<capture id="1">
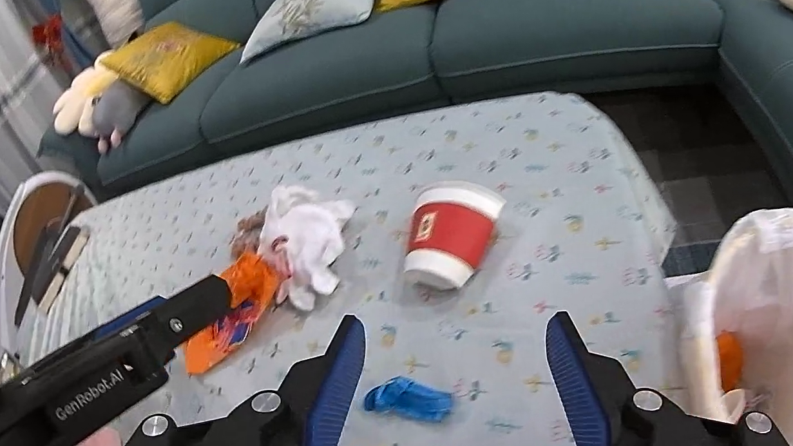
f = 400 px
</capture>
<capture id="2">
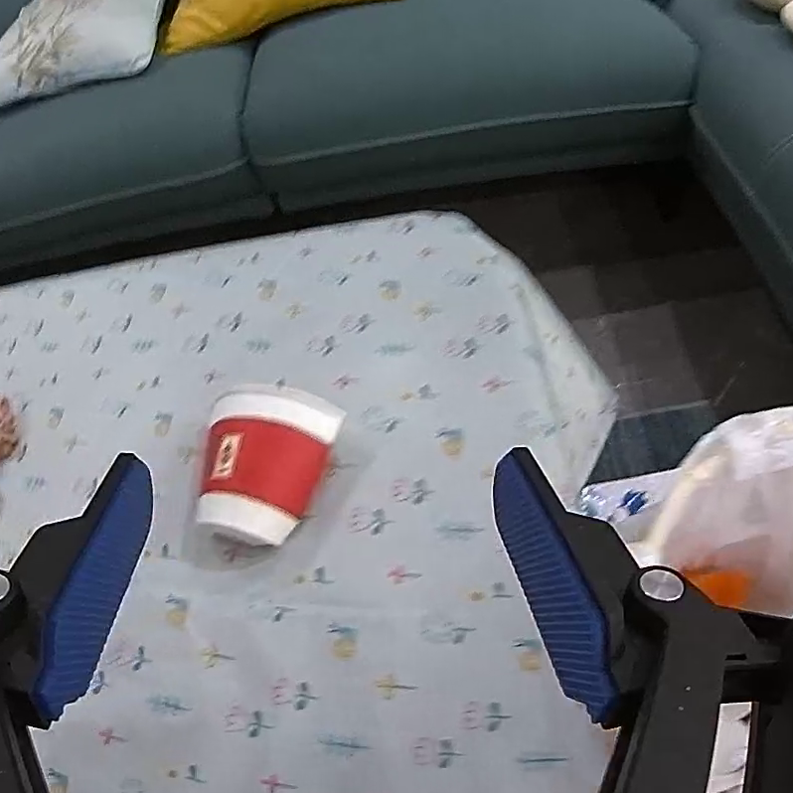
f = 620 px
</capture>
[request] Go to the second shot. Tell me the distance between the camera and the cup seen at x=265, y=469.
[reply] Approximately 33.4 centimeters
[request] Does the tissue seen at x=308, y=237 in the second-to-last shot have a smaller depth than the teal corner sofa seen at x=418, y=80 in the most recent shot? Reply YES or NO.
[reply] YES
